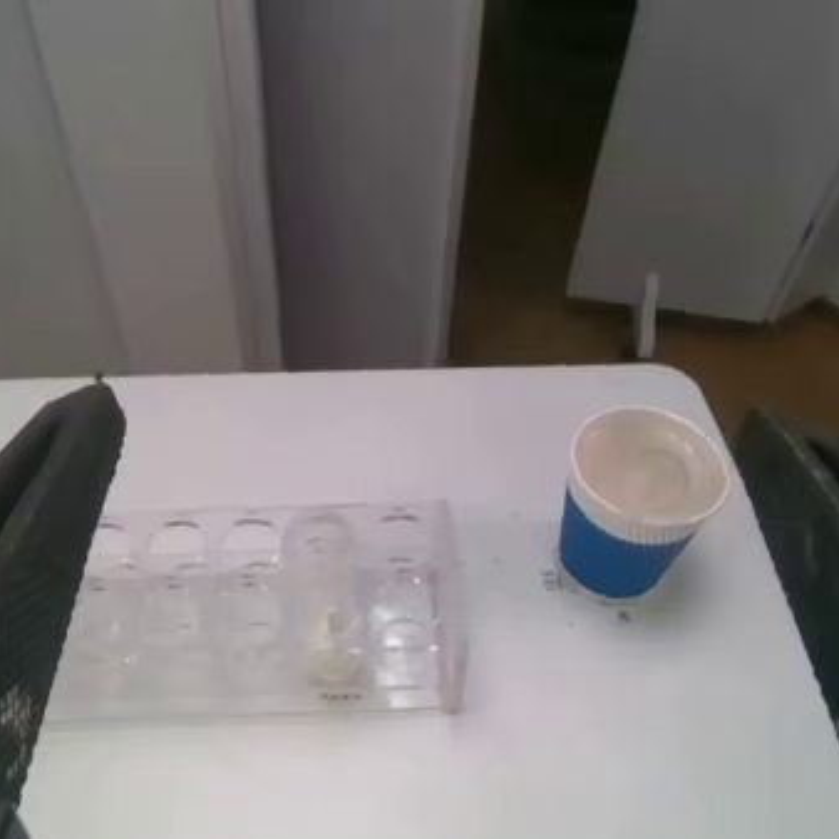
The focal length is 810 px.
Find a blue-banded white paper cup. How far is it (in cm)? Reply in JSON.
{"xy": [651, 480], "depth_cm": 39.1}
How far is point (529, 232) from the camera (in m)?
1.849
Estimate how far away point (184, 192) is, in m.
1.007
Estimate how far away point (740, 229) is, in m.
1.465
